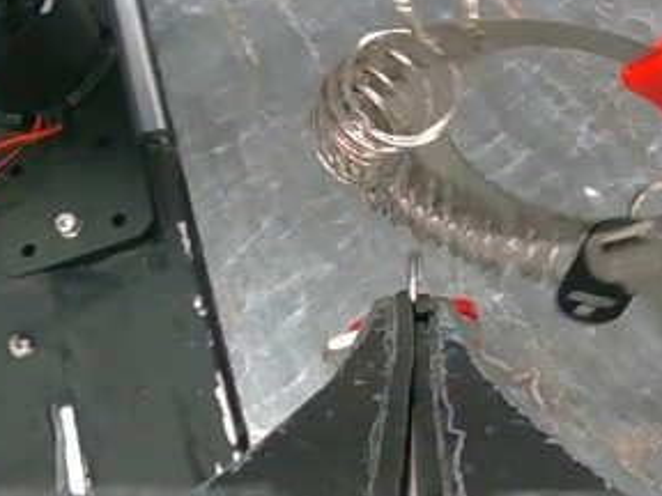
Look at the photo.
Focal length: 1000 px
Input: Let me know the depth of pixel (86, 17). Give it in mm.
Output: 437 mm
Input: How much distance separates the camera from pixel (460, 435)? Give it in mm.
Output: 91 mm
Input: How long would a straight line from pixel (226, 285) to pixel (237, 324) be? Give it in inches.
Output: 0.7 in
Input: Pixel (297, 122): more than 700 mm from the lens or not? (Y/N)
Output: N
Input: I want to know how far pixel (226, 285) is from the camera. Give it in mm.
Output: 417 mm
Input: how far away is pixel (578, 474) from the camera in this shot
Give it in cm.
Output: 8.3 cm
